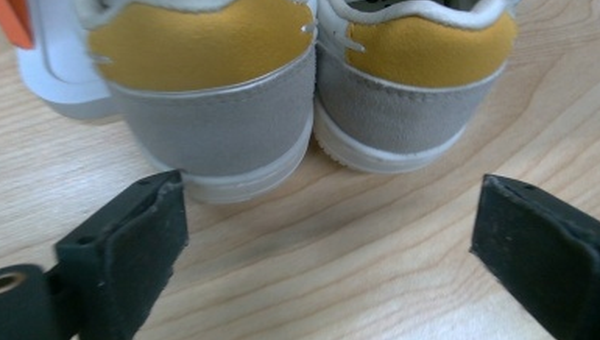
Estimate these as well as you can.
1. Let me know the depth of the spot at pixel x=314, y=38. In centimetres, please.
8
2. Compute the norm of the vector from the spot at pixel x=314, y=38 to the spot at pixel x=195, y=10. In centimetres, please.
3
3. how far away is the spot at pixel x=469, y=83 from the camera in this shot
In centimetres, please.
9
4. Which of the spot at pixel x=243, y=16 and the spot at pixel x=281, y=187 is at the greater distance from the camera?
spot at pixel x=281, y=187
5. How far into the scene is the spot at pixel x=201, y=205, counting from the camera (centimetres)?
13
